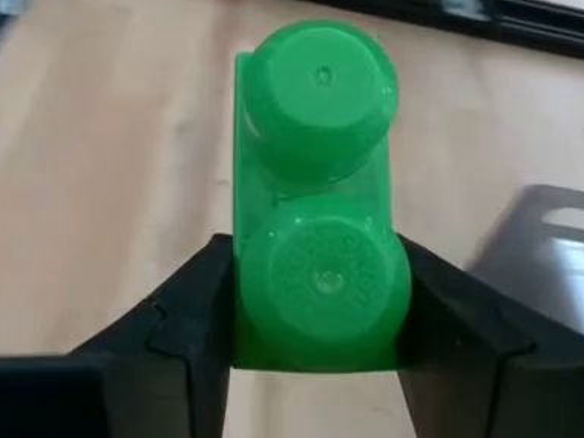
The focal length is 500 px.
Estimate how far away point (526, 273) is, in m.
0.256
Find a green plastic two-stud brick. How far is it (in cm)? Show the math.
Location: (318, 222)
Edges: (322, 22), (322, 371)
Size in pixels = 371 − 22 = 349 px
True size ≈ 5.6 cm
Distance = focal length × true size ÷ size in pixels = 500 × 5.6 ÷ 349 = 8.0 cm
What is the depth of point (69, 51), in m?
0.387
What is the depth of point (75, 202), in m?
0.307
